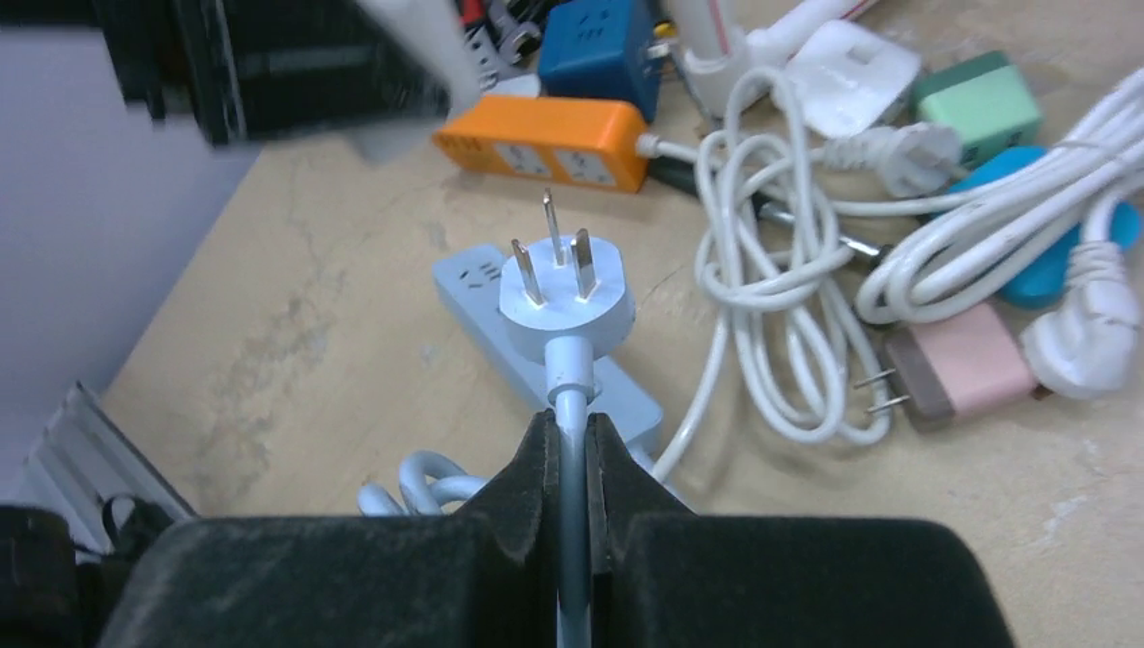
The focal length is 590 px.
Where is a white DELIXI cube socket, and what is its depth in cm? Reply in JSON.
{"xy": [851, 70], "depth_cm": 30.3}
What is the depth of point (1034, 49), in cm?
29.3
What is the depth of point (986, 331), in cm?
23.2
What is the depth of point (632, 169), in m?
0.34
